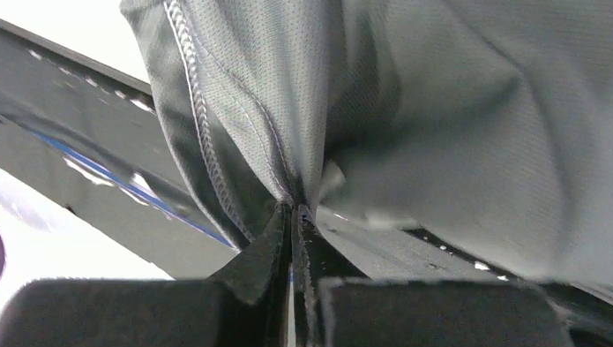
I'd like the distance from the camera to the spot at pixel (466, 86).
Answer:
12.8 cm
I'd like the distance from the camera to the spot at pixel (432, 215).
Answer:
15.2 cm
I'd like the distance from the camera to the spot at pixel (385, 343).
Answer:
3.1 cm
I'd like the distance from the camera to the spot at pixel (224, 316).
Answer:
3.4 cm
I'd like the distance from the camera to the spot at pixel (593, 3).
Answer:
10.5 cm
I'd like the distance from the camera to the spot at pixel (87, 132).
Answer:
23.6 cm
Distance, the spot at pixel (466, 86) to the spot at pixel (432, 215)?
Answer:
5.2 cm
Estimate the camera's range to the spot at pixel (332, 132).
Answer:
15.5 cm
